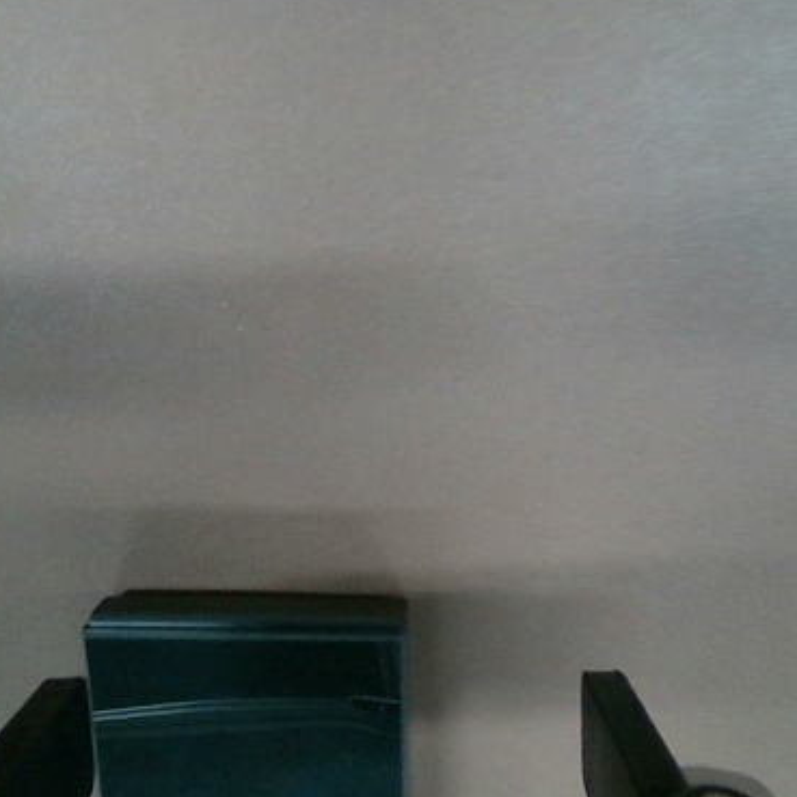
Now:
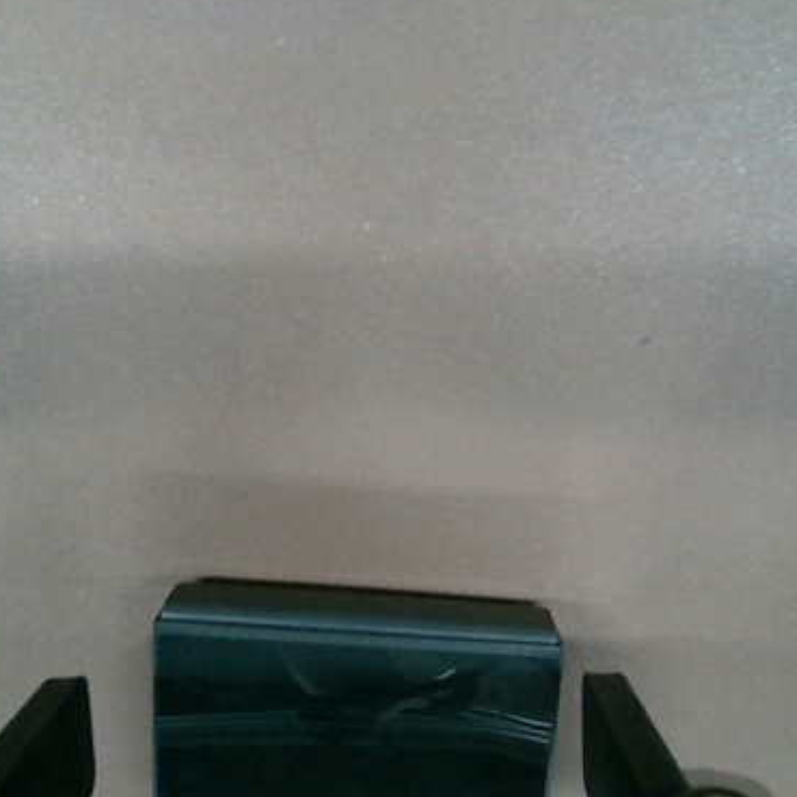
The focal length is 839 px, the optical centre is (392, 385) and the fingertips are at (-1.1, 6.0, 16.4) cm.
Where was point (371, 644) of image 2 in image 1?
[262, 640]
